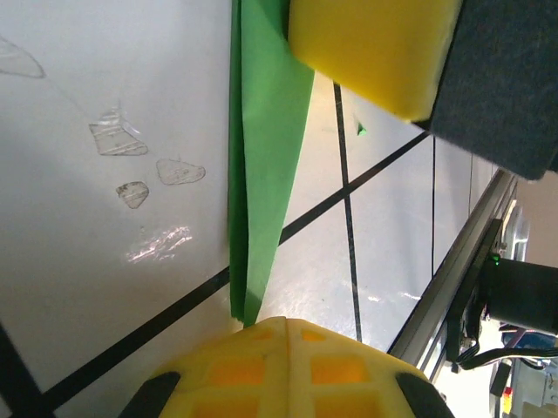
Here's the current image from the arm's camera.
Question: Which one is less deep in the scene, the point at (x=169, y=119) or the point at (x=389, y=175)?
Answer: The point at (x=169, y=119)

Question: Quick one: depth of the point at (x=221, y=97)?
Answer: 7.4 centimetres

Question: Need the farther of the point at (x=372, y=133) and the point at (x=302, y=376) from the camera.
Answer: The point at (x=372, y=133)

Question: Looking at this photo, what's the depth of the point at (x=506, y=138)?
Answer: 7.4 centimetres

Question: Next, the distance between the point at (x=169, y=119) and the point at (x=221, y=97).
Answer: 1.4 centimetres

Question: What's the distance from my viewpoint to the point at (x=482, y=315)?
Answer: 31.3 centimetres

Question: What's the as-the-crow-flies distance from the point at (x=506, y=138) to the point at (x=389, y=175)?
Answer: 7.5 centimetres

